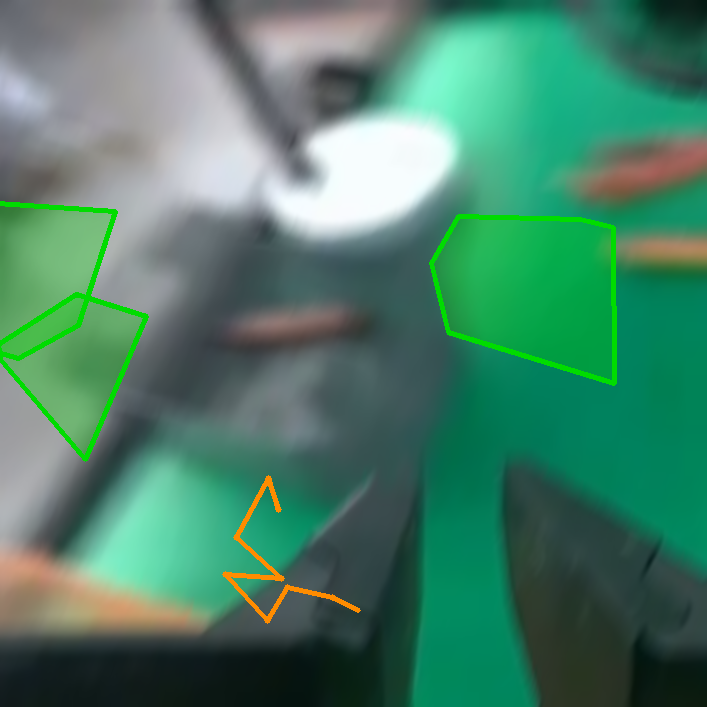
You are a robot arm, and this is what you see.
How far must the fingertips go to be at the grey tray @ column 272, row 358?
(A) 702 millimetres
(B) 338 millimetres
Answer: B
